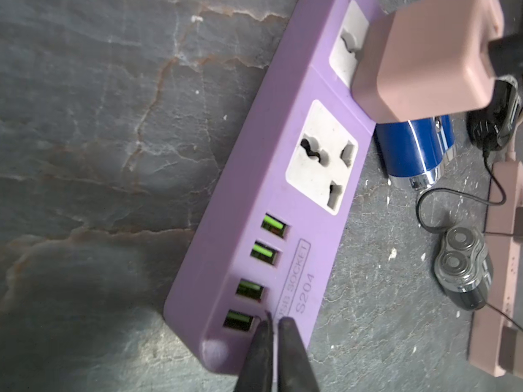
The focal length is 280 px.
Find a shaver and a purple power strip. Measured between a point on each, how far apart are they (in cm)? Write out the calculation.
Shaver: at (463, 266), depth: about 23.4 cm
Purple power strip: at (254, 192), depth: about 9.6 cm
Gap across the image: about 17.5 cm
Depth gap = 23.4 - 9.6 = 13.8 cm
Total distance = sqrt(gap across the image^2 + depth gap^2) = sqrt(17.5^2 + 13.8^2) = 22.3 cm
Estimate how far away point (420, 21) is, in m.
0.108
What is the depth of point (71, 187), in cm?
8.8
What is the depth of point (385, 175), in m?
0.201
